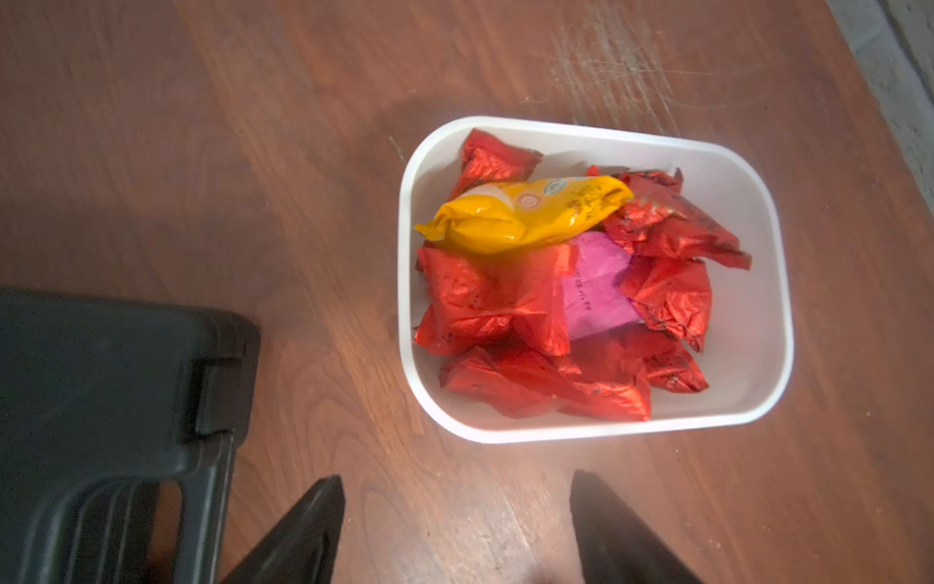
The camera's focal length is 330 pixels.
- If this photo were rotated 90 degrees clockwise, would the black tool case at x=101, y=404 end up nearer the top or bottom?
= top
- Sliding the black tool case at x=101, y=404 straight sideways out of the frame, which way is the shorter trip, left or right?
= left
